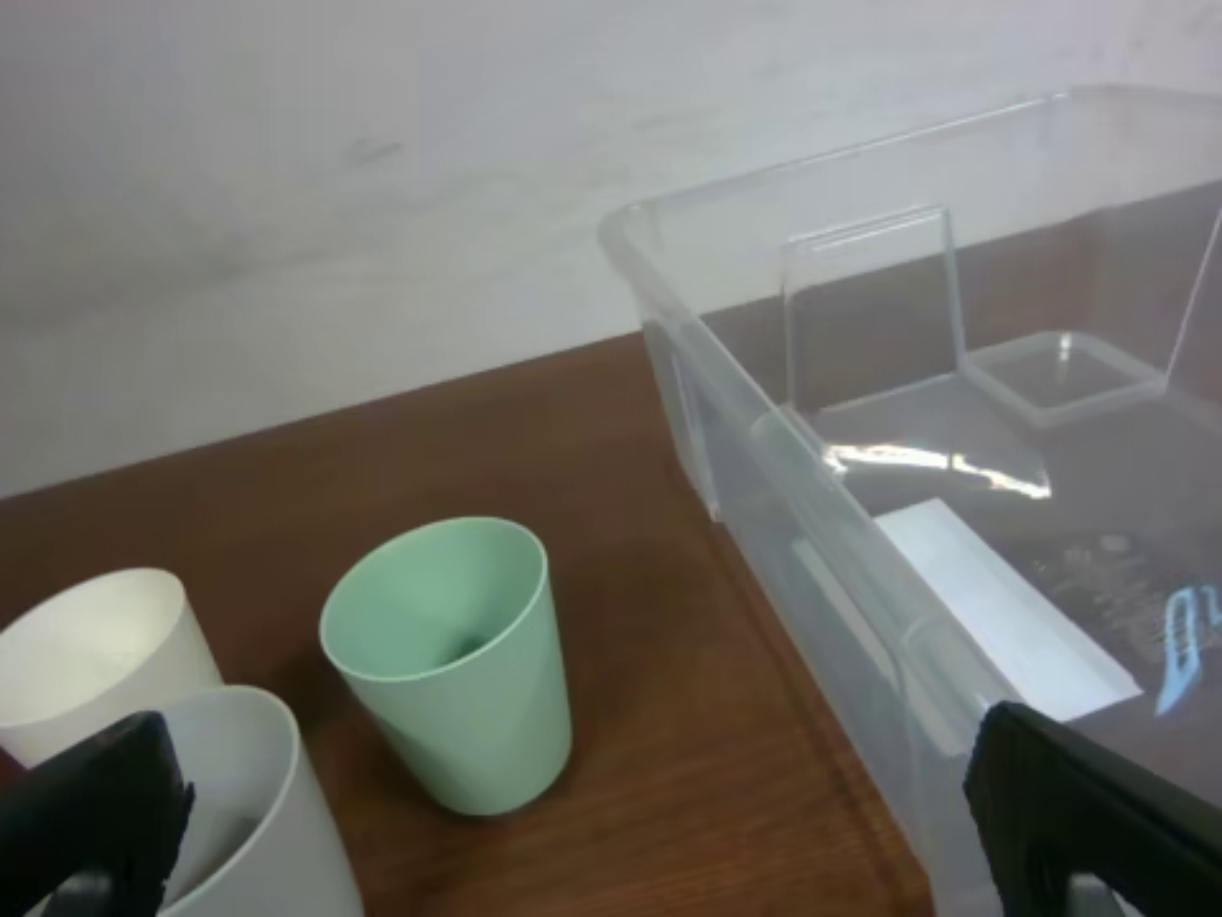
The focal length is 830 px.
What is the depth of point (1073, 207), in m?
0.436
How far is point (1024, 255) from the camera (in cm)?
44.8
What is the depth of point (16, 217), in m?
0.537
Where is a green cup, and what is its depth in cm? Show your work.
Pixel: (439, 612)
Opposite edges: (423, 529), (466, 813)
Span in the image = sqrt((466 - 423)^2 + (813 - 529)^2) = 287 px
Actual span ≈ 10.0 cm
Distance = focal length * actual span / span in the image = 830 * 10.0 / 287 = 28.9 cm
